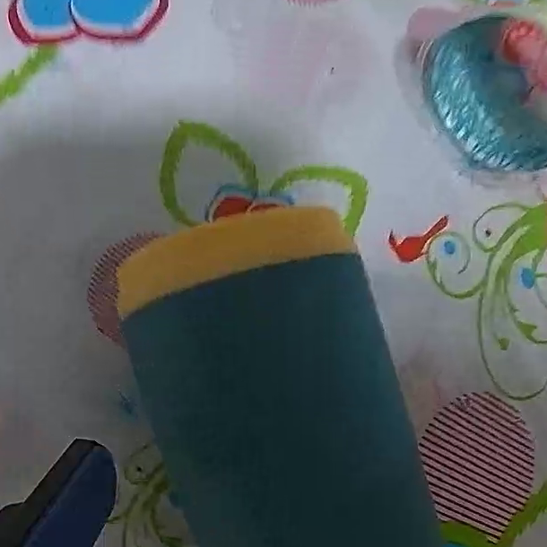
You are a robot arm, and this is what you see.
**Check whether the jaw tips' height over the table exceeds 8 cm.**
Nope.

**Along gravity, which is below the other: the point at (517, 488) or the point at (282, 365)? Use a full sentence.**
The one that's lower is the point at (517, 488).

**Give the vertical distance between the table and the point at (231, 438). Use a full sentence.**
The point at (231, 438) is 4.9 cm above the table.

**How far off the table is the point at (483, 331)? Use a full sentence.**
The point at (483, 331) is 0.0 cm above the table.

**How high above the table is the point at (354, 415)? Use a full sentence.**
Relative to the table, the height of the point at (354, 415) is 5.5 cm.

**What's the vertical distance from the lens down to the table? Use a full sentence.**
The lens's height over the table is 16.8 cm.

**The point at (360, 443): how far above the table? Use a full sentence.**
The point at (360, 443) is 5.5 cm above the table.

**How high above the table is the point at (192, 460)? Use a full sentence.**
Measured up from the table, the point at (192, 460) is at 4.0 cm.

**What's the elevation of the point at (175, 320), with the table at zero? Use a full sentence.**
Measured up from the table, the point at (175, 320) is at 4.8 cm.

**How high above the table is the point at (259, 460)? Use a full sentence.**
The point at (259, 460) is 5.2 cm above the table.

